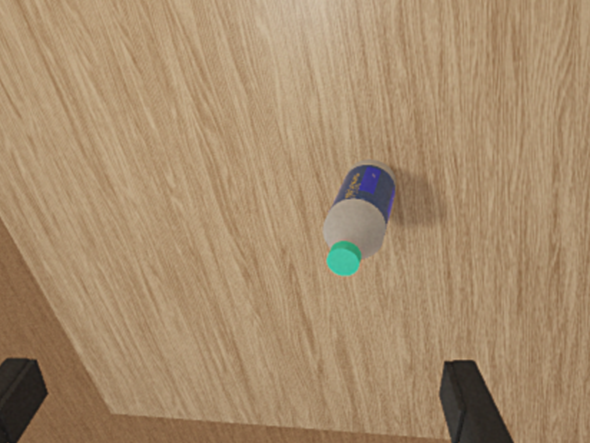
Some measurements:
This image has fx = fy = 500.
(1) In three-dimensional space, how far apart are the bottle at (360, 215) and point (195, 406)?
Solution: 23.4 inches
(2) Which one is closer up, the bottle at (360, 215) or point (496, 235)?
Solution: The bottle at (360, 215)
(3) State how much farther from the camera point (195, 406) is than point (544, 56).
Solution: 17.2 inches
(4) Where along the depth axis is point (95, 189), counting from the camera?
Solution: 27.8 inches
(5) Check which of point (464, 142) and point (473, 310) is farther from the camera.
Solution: Point (473, 310)
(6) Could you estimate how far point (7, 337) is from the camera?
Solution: 99.0 inches
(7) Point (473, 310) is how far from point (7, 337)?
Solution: 99.1 inches
